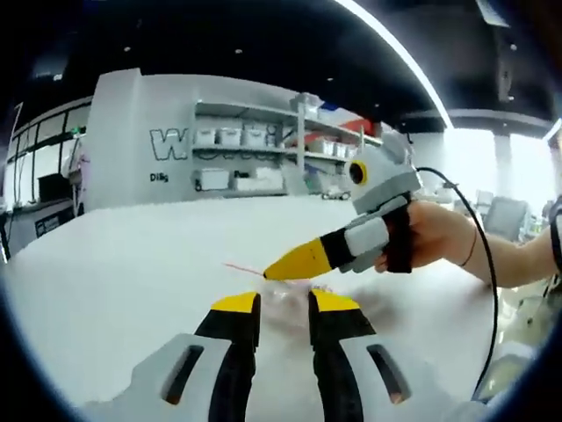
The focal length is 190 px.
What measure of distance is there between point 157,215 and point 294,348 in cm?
71.0

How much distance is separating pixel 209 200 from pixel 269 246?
0.856 meters

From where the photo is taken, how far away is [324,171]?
3791 millimetres

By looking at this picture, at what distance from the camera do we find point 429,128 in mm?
3816

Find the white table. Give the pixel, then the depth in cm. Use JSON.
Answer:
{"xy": [132, 264], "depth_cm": 23.0}

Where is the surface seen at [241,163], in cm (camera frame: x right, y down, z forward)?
(-74.8, -82.2, 307.0)

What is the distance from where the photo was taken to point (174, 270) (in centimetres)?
24.1

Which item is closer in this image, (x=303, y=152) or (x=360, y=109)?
(x=303, y=152)

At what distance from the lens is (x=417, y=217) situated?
0.148m

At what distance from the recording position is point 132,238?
1.122 feet

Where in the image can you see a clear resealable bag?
(286, 294)

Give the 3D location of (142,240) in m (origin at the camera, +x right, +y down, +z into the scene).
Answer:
(-0.333, 0.067, 0.341)

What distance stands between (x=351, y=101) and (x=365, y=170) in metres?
4.749

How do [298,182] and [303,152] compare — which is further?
[303,152]

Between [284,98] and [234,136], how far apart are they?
1637 mm

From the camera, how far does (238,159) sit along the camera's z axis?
3.030 m

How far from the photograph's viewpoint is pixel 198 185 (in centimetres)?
242.2

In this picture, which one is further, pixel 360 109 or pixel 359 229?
pixel 360 109

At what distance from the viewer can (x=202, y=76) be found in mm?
2381
